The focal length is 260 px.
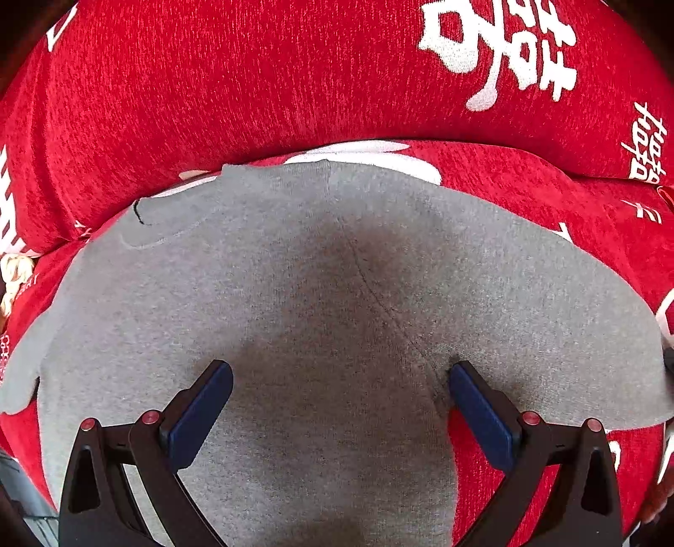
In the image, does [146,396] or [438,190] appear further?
[438,190]

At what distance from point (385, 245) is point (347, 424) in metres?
0.098

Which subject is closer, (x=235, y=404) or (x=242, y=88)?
(x=235, y=404)

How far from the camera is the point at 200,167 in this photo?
0.224 metres

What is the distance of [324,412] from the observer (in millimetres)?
109

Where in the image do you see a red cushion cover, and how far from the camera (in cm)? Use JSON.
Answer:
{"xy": [548, 202], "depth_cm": 17.1}

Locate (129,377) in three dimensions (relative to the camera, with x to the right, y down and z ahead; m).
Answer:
(-0.144, 0.062, 0.127)

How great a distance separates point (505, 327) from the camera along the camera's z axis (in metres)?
0.115

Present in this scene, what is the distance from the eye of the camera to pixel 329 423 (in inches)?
4.17

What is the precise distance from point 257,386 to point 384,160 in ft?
0.662

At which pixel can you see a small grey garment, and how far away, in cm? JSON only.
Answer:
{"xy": [320, 295], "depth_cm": 13.9}

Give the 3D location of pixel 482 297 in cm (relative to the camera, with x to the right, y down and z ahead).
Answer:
(7.6, 0.6, 12.4)

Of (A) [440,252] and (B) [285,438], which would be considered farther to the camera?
(A) [440,252]

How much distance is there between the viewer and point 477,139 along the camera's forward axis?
0.213m

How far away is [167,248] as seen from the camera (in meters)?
0.182

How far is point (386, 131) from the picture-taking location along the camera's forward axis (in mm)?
211

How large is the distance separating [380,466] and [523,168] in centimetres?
28.8

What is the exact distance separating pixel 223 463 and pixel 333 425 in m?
0.063

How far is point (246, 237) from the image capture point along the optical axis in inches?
6.63
